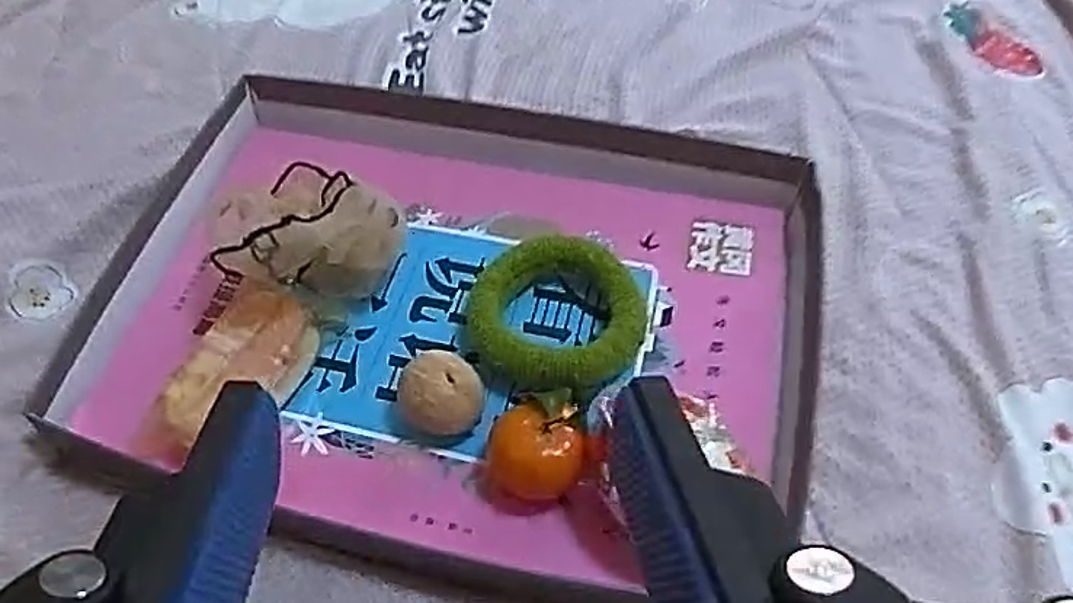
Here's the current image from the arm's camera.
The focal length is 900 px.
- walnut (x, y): column 438, row 395
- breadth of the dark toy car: Not visible.
